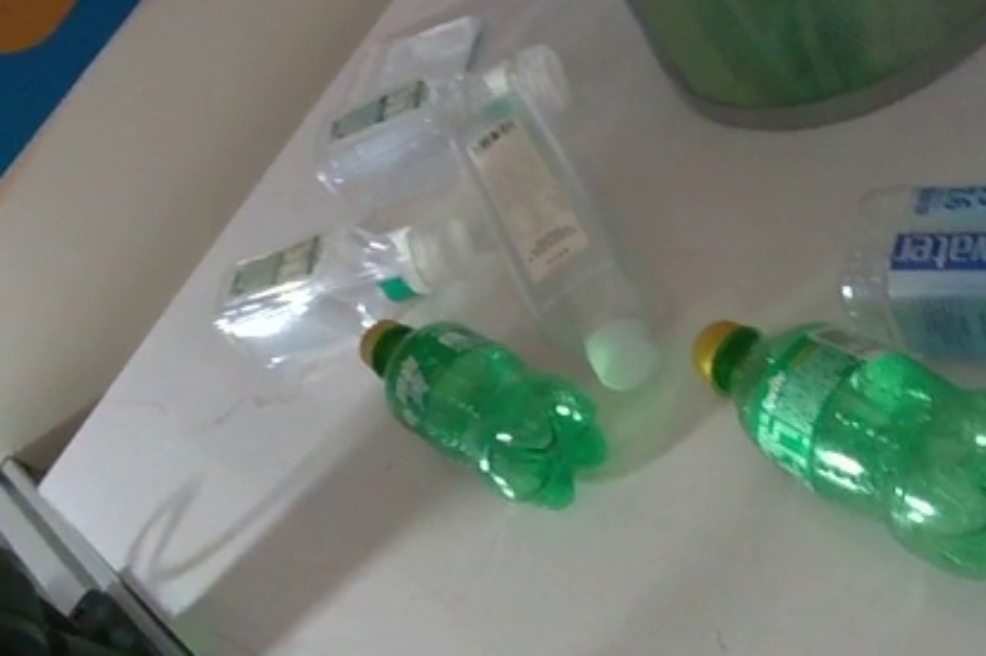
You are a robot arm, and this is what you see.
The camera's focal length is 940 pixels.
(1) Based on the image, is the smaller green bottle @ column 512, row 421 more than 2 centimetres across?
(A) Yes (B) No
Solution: A
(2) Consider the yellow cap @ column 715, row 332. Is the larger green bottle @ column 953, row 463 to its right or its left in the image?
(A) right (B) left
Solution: A
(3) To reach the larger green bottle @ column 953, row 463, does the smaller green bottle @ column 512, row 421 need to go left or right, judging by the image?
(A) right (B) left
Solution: A
